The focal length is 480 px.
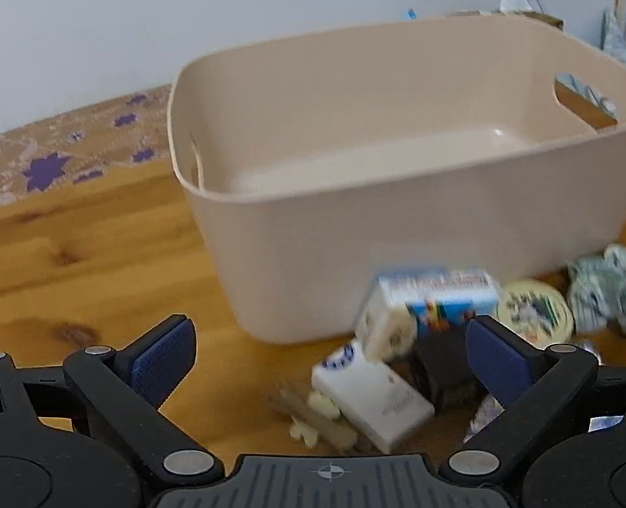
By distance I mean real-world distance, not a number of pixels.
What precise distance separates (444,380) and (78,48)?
0.579 metres

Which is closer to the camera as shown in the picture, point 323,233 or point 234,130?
point 323,233

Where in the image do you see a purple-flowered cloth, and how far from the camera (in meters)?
(74, 158), 0.482 meters

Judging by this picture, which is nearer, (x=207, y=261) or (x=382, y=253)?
(x=382, y=253)

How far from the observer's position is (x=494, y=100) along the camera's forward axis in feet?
1.329

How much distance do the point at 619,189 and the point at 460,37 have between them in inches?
7.82

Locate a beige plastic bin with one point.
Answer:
(438, 236)

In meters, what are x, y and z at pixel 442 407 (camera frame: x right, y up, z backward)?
(0.065, -0.079, -0.234)

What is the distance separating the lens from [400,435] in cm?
22.0

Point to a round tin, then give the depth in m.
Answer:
(535, 311), 0.257 m

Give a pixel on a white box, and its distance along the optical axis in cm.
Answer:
(376,395), 23.8 cm

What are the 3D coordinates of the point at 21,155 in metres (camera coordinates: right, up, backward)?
(-0.356, 0.111, -0.504)

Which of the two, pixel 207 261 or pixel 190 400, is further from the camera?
pixel 207 261

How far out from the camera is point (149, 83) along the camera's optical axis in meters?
0.596

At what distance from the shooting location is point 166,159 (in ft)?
1.502

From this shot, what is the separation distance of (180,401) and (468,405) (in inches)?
6.25

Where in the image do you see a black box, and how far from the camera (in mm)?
[441, 359], 231 mm

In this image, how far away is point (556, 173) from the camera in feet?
0.711

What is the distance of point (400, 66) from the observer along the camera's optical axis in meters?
0.375

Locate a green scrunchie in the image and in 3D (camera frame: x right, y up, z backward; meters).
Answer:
(619, 291), at (0.164, -0.024, -0.223)

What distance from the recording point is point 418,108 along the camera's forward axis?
0.402m

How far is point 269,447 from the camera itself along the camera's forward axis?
9.38 inches

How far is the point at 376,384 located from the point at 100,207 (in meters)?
0.300
